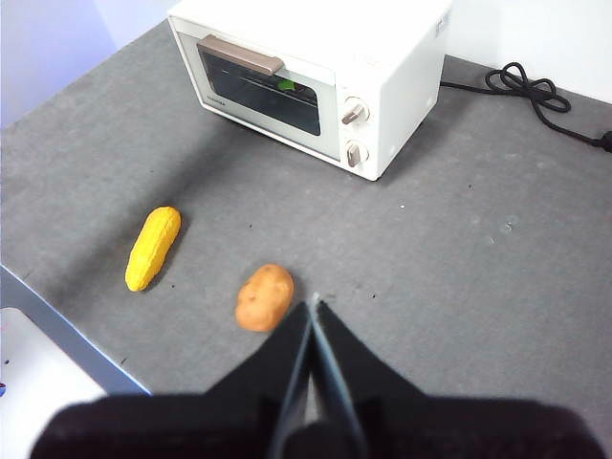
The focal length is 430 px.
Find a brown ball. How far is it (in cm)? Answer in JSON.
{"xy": [264, 296], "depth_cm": 52.3}
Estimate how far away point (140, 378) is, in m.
0.535
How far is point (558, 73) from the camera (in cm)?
74.7
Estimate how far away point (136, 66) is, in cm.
90.5
